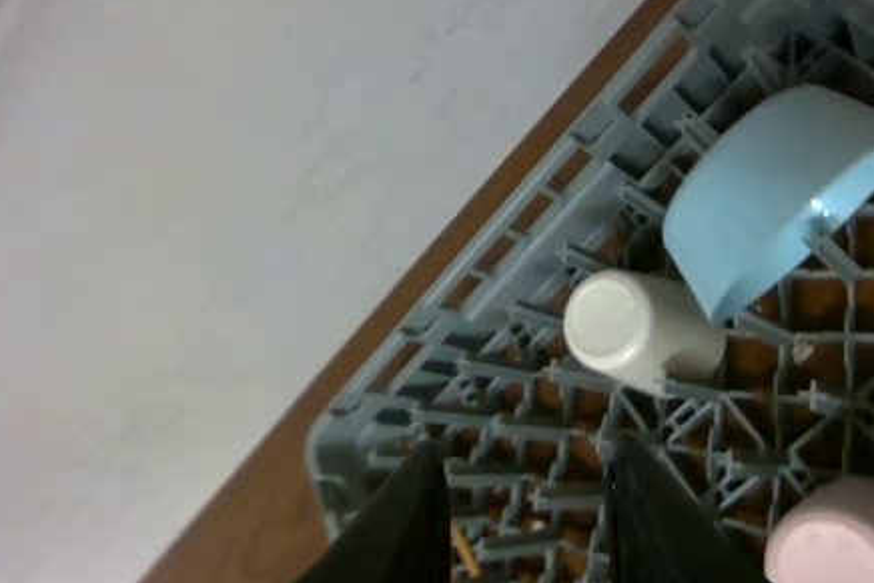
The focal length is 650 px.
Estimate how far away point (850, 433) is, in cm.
35.4
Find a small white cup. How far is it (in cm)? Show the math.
Position in the image: (644, 337)
Opposite edges: (627, 383), (662, 279)
Span in pixels = sqrt((662 - 627)**2 + (383 - 279)**2) = 110 px
True span ~ 6.3 cm
Distance = focal length * true span / span in pixels = 650 * 6.3 / 110 = 37.2 cm
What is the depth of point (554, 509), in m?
0.456
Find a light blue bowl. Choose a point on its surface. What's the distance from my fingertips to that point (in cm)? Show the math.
Where the fingertips would meet: at (513, 492), depth ~ 9.5 cm
Light blue bowl: at (794, 167), depth ~ 25.4 cm
Ahead = object depth - fingertip depth = 25.4 - 9.5 = 15.9 cm
Right of the fingertips ~ 11.0 cm
Down from the fingertips ~ -6.9 cm
Total distance = sqrt(ahead**2 + right**2 + down**2) = sqrt(15.9**2 + 11.0**2 + (-6.9)**2) = 20.5 cm
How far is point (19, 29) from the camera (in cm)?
36.4
